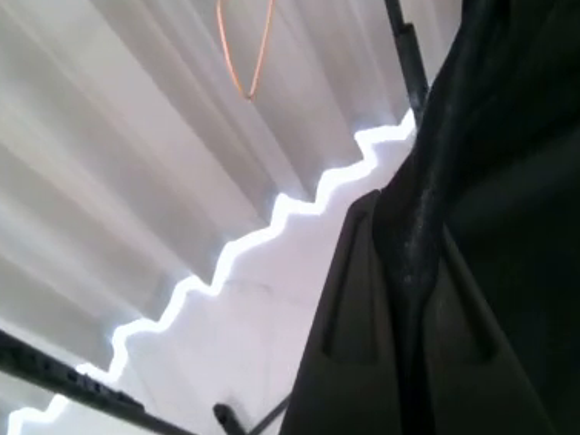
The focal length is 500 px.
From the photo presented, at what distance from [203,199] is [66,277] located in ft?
1.470

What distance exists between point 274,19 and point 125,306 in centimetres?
96.2

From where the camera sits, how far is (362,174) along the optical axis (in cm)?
158.9

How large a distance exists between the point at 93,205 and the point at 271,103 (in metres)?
0.574

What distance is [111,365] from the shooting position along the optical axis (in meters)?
1.497

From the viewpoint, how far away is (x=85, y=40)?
116.6 cm

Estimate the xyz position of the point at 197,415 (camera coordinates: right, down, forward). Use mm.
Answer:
(-234, 512, 1311)

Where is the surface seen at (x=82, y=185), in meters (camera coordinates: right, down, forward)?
(-0.534, -0.083, 1.358)

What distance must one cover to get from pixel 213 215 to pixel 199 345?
1.415 feet

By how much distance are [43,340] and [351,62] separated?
1.266 meters

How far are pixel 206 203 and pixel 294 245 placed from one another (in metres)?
0.328

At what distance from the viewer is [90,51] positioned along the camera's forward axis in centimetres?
118.5

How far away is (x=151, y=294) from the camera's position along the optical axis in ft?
5.240

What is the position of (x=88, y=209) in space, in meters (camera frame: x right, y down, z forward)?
(-0.536, -0.020, 1.404)

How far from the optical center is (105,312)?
1597 mm

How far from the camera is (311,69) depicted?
1522 millimetres

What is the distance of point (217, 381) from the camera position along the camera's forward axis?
1.349 metres

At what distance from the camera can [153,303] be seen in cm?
157.5
